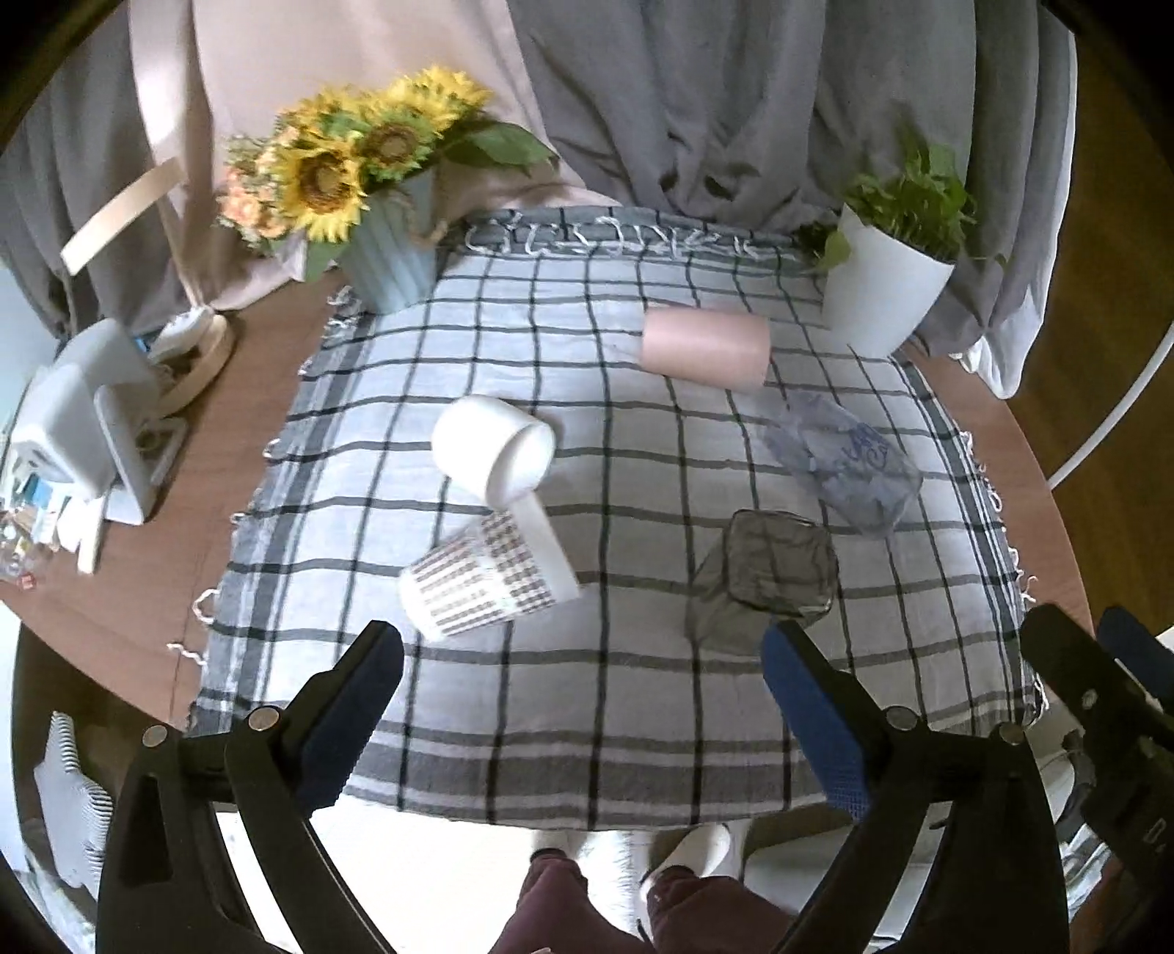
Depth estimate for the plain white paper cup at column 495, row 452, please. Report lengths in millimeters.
270 millimeters

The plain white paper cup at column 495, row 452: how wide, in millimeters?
86 millimeters

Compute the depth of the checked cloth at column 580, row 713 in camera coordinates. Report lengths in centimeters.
24.8 centimeters

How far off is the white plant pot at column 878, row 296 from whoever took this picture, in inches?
14.3 inches

